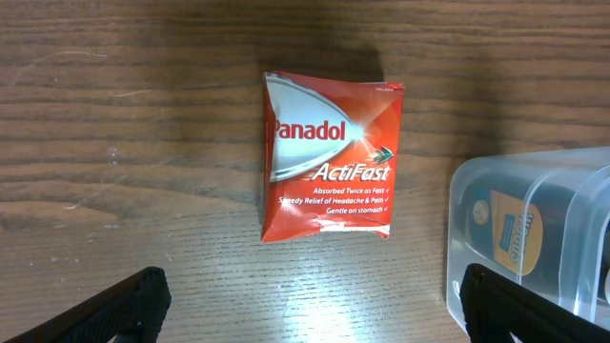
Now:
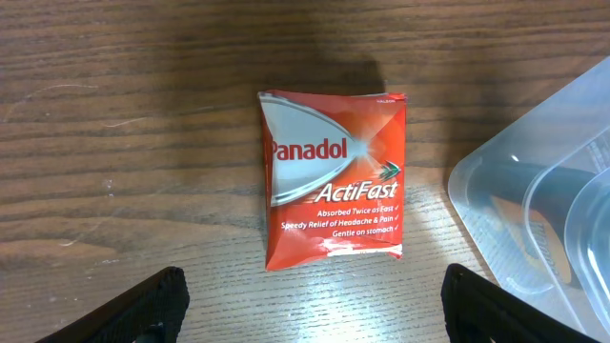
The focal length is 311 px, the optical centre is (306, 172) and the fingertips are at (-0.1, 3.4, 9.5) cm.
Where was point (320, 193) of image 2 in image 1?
[318, 172]
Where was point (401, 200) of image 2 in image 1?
[392, 183]
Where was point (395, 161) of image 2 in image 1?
[388, 146]
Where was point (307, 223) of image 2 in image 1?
[303, 199]
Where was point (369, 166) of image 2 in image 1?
[364, 149]
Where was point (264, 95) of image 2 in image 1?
[270, 75]
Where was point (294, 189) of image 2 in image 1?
[293, 166]
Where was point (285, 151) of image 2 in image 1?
[287, 129]
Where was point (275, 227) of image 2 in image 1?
[273, 201]
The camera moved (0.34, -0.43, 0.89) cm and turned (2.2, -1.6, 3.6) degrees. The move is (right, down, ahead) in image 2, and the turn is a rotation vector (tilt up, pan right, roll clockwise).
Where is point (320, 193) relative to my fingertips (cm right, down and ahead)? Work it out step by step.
In image 1: (318, 172)
Lens distortion: small
Without the rotation = (318, 172) rotated by (-2.2, 1.6, -3.6) degrees = (327, 183)
Shift in y = 183 − 193 = -10 px
Pixels from centre = 183 − 172 = 11 px
Depth = (focal length × move down − pixels from centre × move ahead) / shift = (311 × (-0.43) − 11 × 0.89) / (-10) = (-133.73 − 9.79) / (-10) = -143.52 / (-10) = 14.4 cm
Right of the camera = (x − centre x) × depth / focal length = (320 − 306) × 14.4 / 311 = 0.6 cm
Down from the camera = (y − centre y) × depth / focal length = (193 − 172) × 14.4 / 311 = 1.0 cm
From the fingertips = (right, down, depth) − fingertips = (0.6, 1.0, 14.4) − (-0.1, 3.4, 9.5) = (0.7, -2.4, 4.9) cm
Would the fingertips close on that exact spot? no
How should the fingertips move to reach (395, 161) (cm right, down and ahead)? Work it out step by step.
In image 1: (388, 146)
Lens distortion: small
Without the rotation = (388, 146) rotated by (-2.2, 1.6, -3.6) degrees = (396, 152)
Shift in y = 152 − 161 = -9 px, too small to triangulate
Depth by eye ≈ 14.6 cm
Right of the camera = (x − centre x) × depth / focal length = (395 − 306) × 14.6 / 311 = 4.2 cm
Down from the camera = (y − centre y) × depth / focal length = (161 − 172) × 14.6 / 311 = -0.5 cm
From the fingertips = (right, down, depth) − fingertips = (4.2, -0.5, 14.6) − (-0.1, 3.4, 9.5) = (4.3, -3.9, 5.1) cm
Would the fingertips close on that exact spot? no
